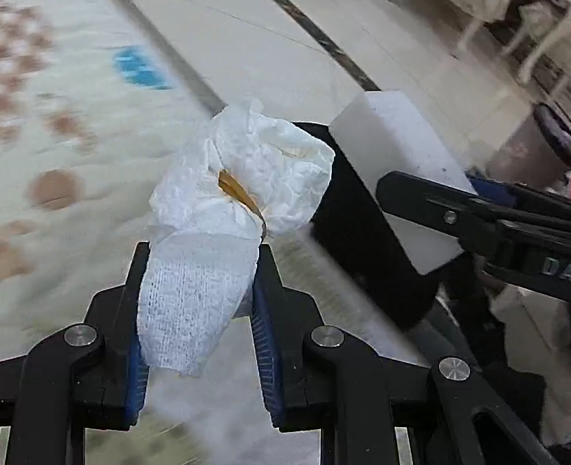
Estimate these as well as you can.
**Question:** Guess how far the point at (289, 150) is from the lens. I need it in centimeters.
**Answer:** 12.7 cm

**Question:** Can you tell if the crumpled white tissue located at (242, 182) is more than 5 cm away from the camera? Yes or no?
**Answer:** yes

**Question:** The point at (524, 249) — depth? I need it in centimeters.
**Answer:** 12.9 cm

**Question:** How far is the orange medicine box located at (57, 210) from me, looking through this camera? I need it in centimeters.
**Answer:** no orange medicine box in this image

